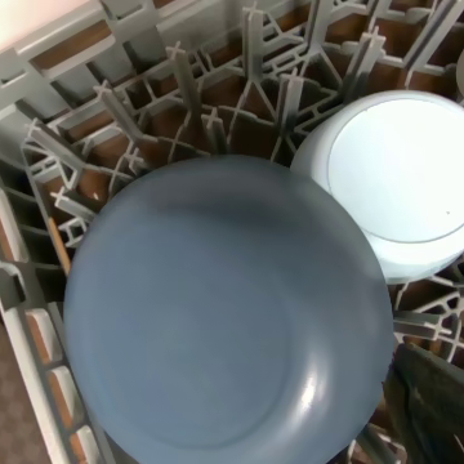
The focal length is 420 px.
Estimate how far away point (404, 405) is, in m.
0.087
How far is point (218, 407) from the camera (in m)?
0.210
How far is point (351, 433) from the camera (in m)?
0.215
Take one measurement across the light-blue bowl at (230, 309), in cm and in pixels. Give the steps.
Real size: about 18.2 cm
Opposite edges: (65, 309), (391, 309)
Apparent size = 391 - 65 = 326 px
